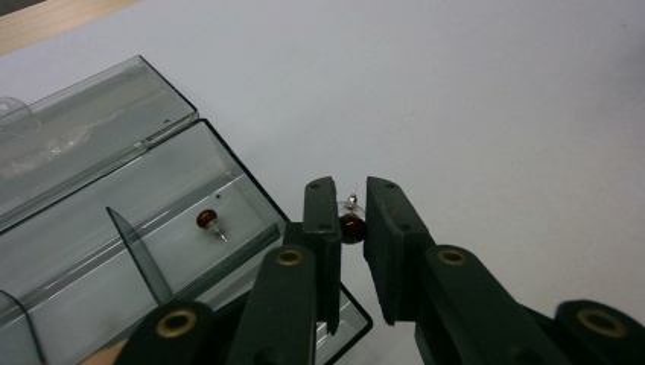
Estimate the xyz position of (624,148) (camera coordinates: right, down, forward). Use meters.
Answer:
(0.198, -0.023, 0.215)

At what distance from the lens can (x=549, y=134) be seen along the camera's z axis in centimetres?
22.0

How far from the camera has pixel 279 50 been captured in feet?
0.849

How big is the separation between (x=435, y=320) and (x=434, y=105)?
0.193 metres

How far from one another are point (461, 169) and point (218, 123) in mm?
160

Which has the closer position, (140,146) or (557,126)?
(140,146)

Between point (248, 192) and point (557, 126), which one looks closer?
point (248, 192)

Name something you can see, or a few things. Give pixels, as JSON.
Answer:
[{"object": "clear plastic box", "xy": [155, 178]}]

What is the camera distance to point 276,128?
0.719 feet

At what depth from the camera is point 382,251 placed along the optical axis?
82 mm

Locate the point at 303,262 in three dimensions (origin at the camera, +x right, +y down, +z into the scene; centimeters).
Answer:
(-0.4, 1.7, 7.0)

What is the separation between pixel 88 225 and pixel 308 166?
12.5 centimetres

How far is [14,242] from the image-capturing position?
0.556 ft

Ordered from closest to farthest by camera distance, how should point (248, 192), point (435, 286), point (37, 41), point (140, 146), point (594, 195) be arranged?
point (435, 286), point (140, 146), point (248, 192), point (594, 195), point (37, 41)

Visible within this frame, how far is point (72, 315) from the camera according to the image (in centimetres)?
15.9

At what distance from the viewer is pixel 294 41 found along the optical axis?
0.868 feet

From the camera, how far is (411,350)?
15.5 cm

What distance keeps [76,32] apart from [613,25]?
0.452 metres
